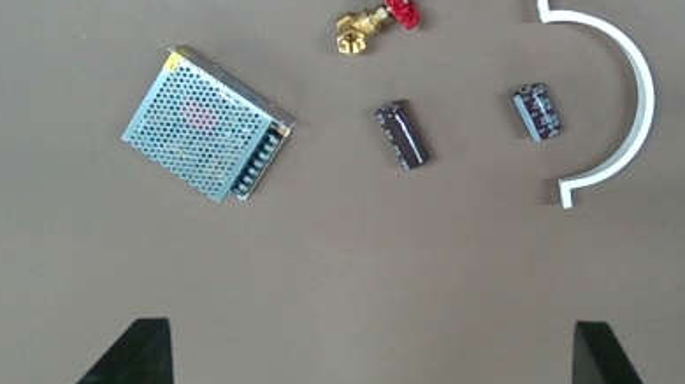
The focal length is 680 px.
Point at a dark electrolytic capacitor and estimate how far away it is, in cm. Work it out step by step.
Position in the image: (396, 120)
Opposite edges: (388, 104), (419, 165)
Apparent span = sqrt((419 - 388)**2 + (165 - 104)**2) = 68 px
True span ~ 6.3 cm
Depth = focal length * true span / apparent span = 680 * 6.3 / 68 = 63.0 cm
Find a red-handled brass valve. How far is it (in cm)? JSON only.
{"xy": [357, 25], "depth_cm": 60.2}
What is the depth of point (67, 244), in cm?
68.8
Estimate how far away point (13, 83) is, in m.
0.663
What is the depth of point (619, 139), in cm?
63.6
